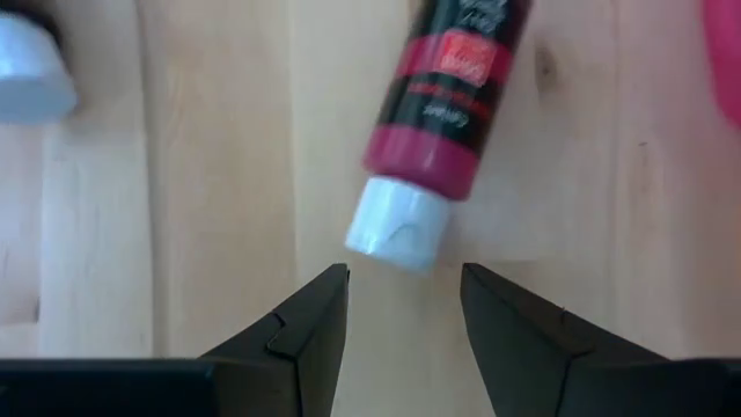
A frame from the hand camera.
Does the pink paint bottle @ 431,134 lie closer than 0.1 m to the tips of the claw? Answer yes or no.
yes

